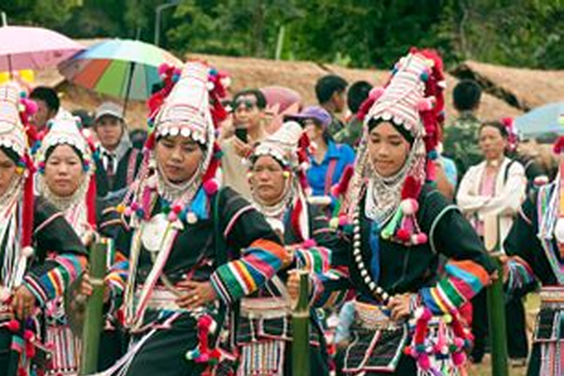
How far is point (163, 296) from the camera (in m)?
7.85
